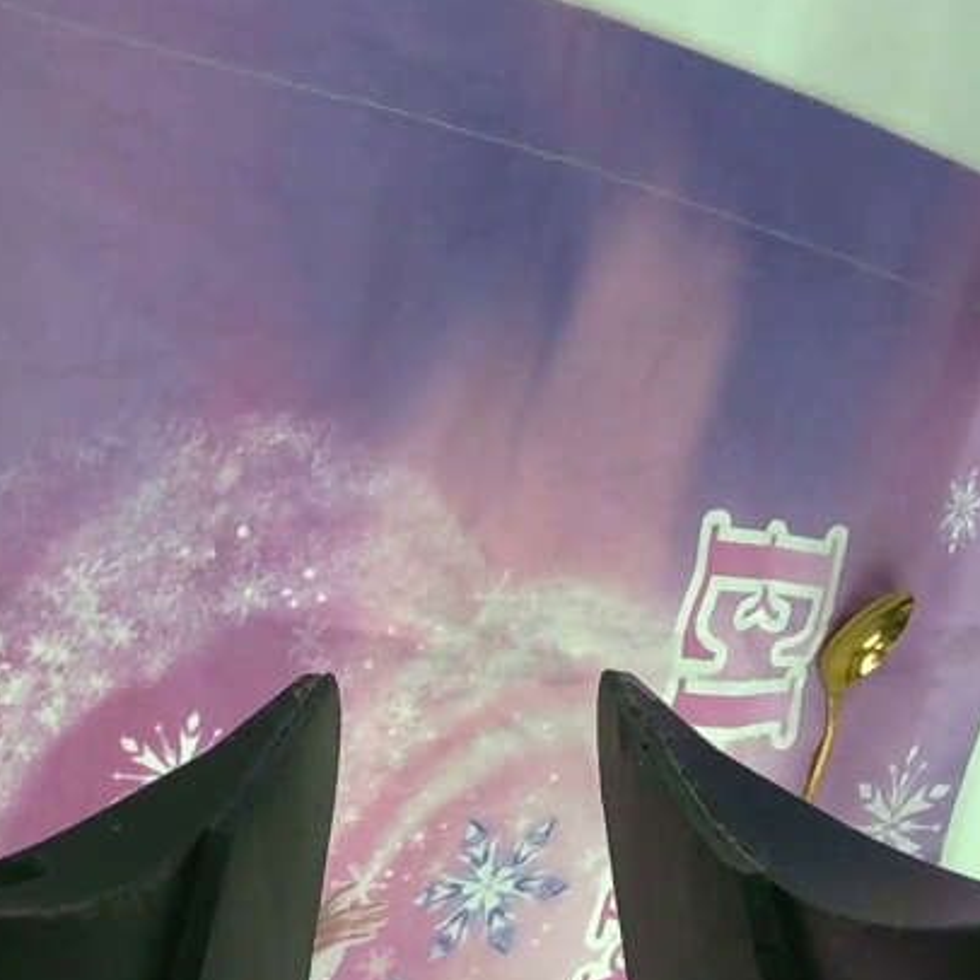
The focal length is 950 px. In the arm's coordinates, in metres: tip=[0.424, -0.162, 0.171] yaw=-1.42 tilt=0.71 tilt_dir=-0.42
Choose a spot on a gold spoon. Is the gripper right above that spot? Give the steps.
Gold spoon: at (867, 638)
Going straight down, the gripper lands at: (260, 512)
Offset right in the image: about 0.238 m
Offset up in the image: about -0.074 m
Image right, in the arm's axes = (cos(yaw), sin(yaw)) = (cos(-1.42), sin(-1.42)) = (0.150, -0.989)
Image up, in the arm's axes = (-sin(yaw), cos(yaw)) = (0.989, 0.150)
Move = offset right * image right + offset up * image up = 0.238 * (0.150, -0.989) + (-0.074) * (0.989, 0.150) = (-0.037, -0.246) m
Target = tip + move = (0.424, -0.162) + (-0.037, -0.246) = (0.387, -0.408) m
Length of the move = sqrt((-0.037)^2 + (-0.246)^2) = 0.249 m
Lined up (within 0.02 m)? 0.249 >= 0.02, so no
